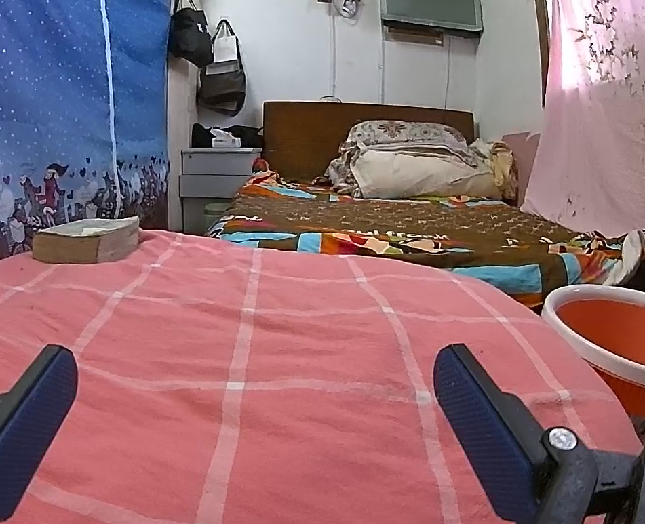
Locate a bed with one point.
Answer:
[393,228]

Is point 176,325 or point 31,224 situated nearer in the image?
point 176,325

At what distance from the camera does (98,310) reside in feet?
0.924

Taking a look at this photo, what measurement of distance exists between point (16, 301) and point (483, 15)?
10.011 feet

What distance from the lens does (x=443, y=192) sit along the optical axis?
2153 millimetres

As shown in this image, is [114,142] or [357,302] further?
[114,142]

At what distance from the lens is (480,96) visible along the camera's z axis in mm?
2631

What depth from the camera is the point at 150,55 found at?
1.507 metres

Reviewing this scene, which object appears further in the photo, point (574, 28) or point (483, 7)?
point (483, 7)

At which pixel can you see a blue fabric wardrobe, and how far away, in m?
(1, 72), 0.640 m

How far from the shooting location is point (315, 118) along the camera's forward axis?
8.451 ft

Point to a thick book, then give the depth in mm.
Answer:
[86,240], 388 mm

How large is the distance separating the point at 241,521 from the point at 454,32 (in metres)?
3.116

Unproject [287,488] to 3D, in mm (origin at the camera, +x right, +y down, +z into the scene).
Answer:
(-11, 92, 151)

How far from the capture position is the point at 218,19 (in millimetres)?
2464

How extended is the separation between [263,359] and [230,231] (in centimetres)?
87.1

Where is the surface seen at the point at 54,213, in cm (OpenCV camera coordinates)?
(-69.3, -12.1, 92.1)

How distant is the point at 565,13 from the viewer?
147.6 cm

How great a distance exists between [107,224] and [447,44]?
2819 mm

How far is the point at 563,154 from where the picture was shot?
163.1 centimetres
